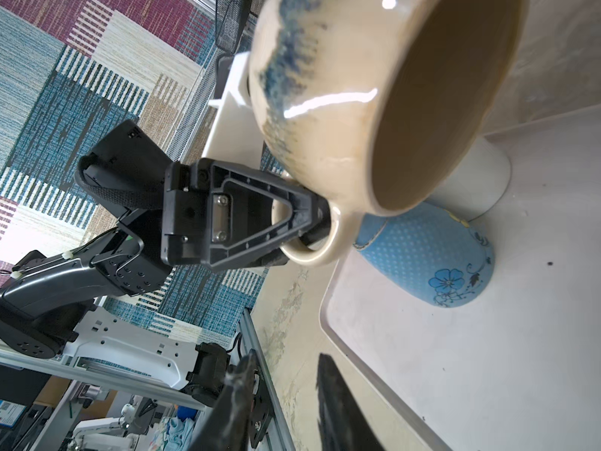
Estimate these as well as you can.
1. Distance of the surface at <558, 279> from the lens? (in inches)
Approx. 7.4 in.
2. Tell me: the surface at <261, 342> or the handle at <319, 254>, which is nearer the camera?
The handle at <319, 254>.
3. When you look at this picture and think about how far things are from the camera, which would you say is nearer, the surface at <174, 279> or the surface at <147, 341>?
The surface at <147, 341>.
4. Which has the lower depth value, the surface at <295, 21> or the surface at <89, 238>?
The surface at <295, 21>.
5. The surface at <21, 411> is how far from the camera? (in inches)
Approx. 26.7 in.
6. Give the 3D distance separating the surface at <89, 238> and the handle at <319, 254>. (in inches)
Approx. 31.5 in.
